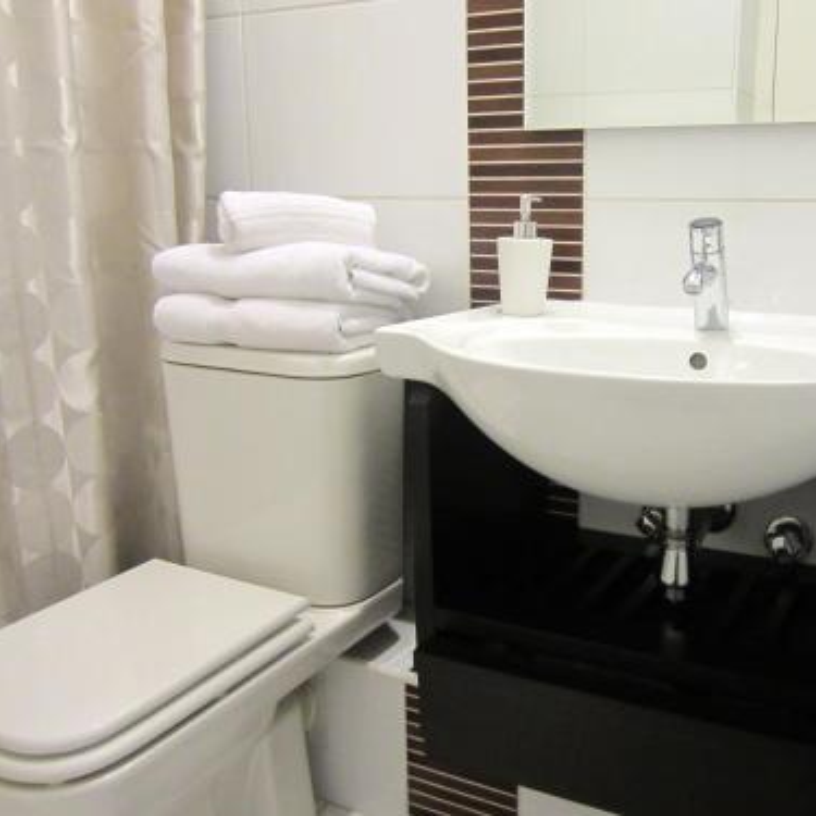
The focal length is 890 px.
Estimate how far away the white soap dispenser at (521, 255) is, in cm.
121.0
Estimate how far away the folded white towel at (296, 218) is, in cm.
123.2
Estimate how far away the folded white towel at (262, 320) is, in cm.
119.9
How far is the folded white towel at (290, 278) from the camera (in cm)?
120.0
